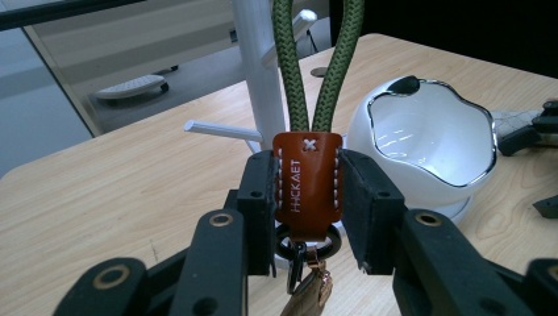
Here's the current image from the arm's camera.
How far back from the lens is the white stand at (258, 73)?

~164 mm

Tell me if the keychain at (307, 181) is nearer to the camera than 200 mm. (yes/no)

Yes

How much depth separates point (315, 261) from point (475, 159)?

~157 mm

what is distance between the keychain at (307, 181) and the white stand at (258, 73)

~92 mm

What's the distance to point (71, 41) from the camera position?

~1187 mm

